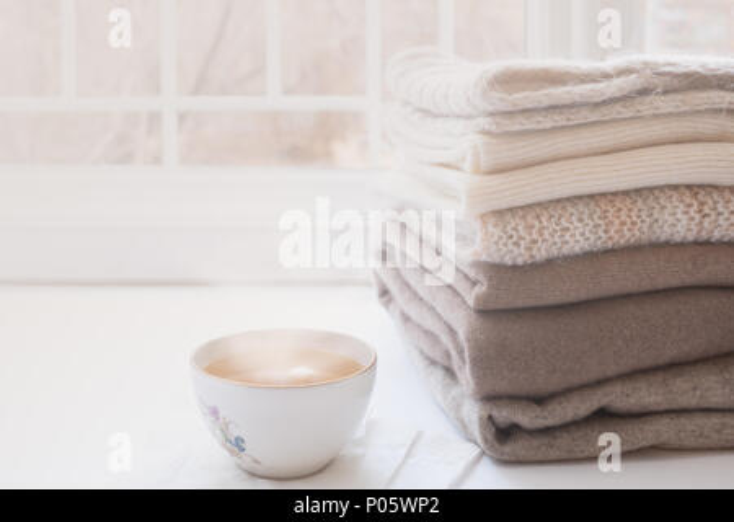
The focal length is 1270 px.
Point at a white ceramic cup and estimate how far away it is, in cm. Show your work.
Position in the image: (284, 408)
Edge pixels: (201, 410), (369, 398)
Apparent size = √((369 − 201)² + (410 − 398)²) = 168 px
True size ≈ 9.6 cm
Depth = focal length × true size ÷ apparent size = 1270 × 9.6 ÷ 168 = 72.6 cm
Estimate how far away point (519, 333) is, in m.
0.762
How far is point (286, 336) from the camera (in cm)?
80.4
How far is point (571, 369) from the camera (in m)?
0.770
